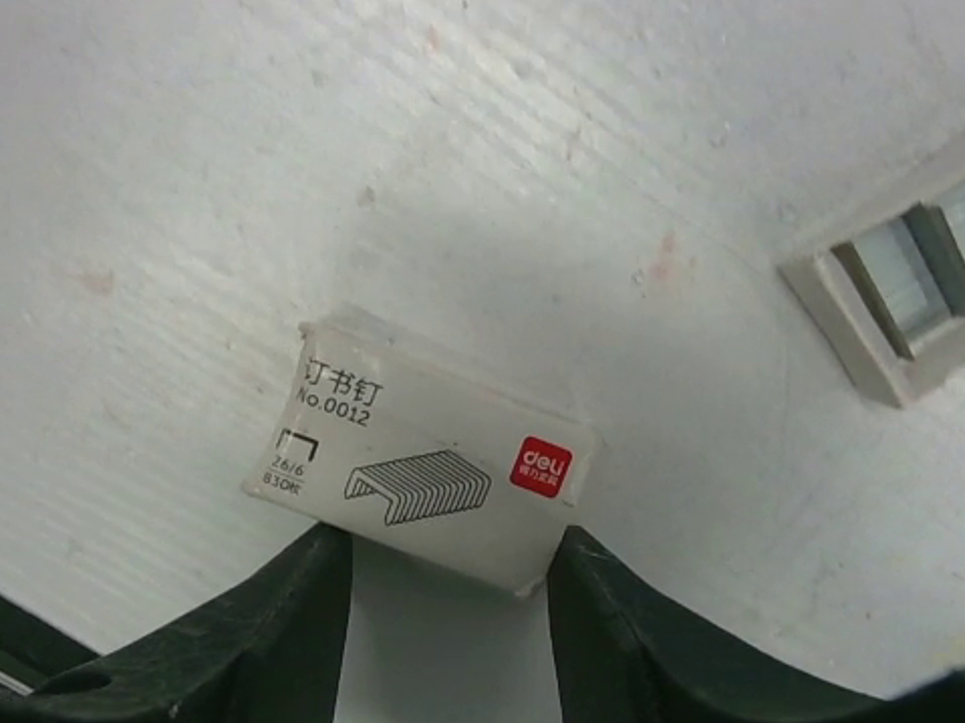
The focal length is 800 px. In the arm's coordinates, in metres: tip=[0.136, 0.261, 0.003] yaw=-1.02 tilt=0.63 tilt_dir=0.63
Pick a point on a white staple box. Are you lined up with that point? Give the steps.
White staple box: at (424, 474)
Where the gripper would land, going straight down: (447, 540)
Offset right in the picture ≈ -0.003 m
Offset up in the picture ≈ 0.017 m
Picture right, in the arm's axes = (cos(yaw), sin(yaw)) = (cos(-1.02), sin(-1.02)) = (0.523, -0.852)
Picture up, in the arm's axes = (-sin(yaw), cos(yaw)) = (0.852, 0.523)
Move = offset right × picture right + offset up × picture up = -0.003 × (0.523, -0.852) + 0.017 × (0.852, 0.523) = (0.013, 0.011) m
Target = tip + move = (0.136, 0.261) + (0.013, 0.011) = (0.149, 0.272) m
Distance to move = √(0.013² + 0.011²) = 0.017 m
Lined up (within 0.02 m)? 0.017 < 0.02, so yes
